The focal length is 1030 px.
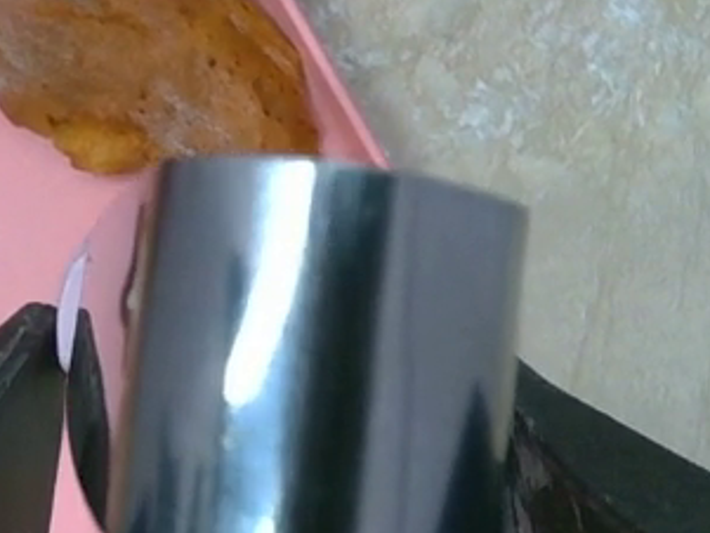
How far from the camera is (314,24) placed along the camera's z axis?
0.251m

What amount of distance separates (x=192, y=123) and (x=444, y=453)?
0.149 meters

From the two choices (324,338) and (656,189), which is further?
(656,189)

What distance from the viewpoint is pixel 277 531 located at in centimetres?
9.6

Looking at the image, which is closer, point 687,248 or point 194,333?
point 194,333

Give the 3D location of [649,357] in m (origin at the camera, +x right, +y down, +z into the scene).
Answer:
(0.065, 0.020, 0.237)

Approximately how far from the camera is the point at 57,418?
13.3cm

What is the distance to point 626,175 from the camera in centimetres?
24.2

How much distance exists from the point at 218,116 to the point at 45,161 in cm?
5.1

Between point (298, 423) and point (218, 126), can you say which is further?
point (218, 126)

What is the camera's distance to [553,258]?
24.1 cm

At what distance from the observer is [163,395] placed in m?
0.102

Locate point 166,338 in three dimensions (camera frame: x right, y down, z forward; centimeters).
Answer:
(-1.9, 0.7, 10.2)

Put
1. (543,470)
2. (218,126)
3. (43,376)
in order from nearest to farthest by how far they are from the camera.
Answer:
(543,470), (43,376), (218,126)

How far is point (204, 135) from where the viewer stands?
233 millimetres

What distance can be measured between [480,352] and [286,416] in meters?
0.021

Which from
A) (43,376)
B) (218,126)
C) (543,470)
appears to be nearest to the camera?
(543,470)

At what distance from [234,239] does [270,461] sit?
2.1cm

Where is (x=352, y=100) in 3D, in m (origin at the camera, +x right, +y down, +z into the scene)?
(-0.001, -0.039, 0.237)

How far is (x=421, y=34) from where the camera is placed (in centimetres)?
24.9

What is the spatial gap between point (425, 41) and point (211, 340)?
6.48 inches

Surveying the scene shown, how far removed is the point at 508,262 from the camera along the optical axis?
107mm
